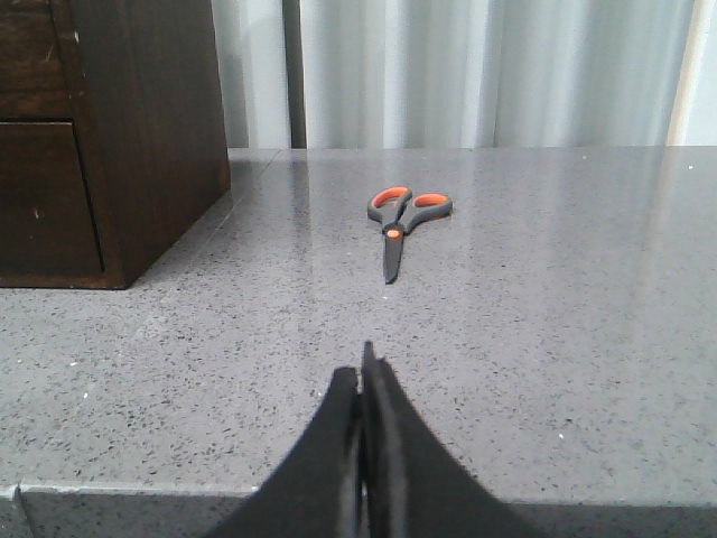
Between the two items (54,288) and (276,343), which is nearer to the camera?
(276,343)

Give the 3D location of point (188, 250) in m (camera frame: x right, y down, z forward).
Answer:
(-0.133, -0.004, 0.443)

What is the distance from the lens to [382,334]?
324 mm

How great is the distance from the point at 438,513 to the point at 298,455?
23mm

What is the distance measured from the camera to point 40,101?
32.4 centimetres

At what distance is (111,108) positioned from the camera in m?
0.350

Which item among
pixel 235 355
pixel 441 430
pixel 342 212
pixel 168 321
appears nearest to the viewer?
pixel 441 430

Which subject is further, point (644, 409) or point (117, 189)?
point (117, 189)

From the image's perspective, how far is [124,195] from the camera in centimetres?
37.1

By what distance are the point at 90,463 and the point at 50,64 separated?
0.221 meters

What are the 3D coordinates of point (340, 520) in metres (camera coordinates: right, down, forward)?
(-0.002, 0.030, 0.064)

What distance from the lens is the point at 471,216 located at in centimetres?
51.5

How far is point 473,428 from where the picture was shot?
9.82 inches

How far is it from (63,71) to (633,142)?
729 mm

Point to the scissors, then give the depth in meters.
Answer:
(398, 226), 0.476 meters

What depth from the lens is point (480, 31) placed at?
713mm

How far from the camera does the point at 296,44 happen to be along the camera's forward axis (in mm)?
743

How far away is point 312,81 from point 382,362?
68.9cm
